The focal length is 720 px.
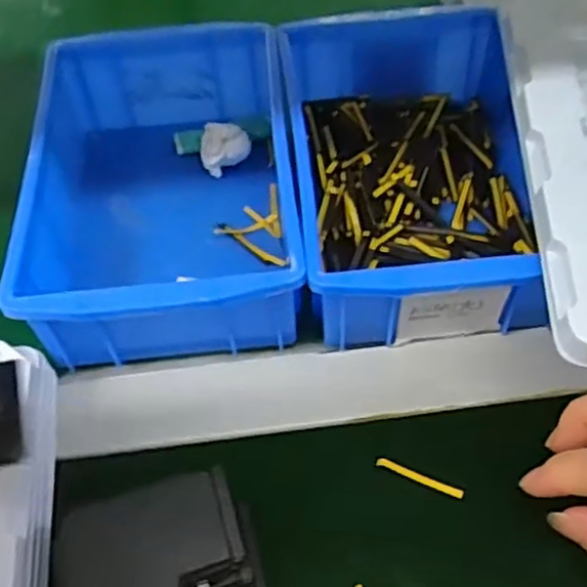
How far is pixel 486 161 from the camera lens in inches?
17.02

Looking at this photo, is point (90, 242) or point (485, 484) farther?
point (90, 242)

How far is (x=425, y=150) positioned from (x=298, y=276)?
0.535 ft

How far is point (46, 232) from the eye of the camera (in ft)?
1.181

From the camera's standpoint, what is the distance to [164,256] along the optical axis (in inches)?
15.44

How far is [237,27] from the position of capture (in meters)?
0.430

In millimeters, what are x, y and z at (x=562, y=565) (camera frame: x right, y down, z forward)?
(105, 107, 278)

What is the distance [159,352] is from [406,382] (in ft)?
0.406

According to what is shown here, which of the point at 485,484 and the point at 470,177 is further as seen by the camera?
the point at 470,177

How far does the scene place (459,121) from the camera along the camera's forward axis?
0.453 metres

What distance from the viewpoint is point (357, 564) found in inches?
11.56

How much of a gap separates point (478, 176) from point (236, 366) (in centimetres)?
18.6

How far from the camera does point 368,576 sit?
11.44 inches

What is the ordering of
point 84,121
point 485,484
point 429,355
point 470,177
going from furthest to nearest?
point 84,121
point 470,177
point 429,355
point 485,484

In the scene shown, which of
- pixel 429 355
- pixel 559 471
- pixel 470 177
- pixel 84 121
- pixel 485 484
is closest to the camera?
pixel 559 471

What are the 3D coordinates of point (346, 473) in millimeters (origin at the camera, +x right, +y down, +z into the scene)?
(24, 80, 316)

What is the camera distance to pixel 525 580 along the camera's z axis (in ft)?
0.913

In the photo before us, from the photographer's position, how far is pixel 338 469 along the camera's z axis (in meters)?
0.317

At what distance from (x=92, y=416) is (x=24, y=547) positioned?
0.253 ft

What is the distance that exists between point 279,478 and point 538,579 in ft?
0.368

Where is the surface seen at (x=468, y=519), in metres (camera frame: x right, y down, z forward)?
(0.074, 0.096, 0.301)

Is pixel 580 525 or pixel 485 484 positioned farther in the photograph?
pixel 485 484

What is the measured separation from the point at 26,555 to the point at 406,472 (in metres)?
0.162
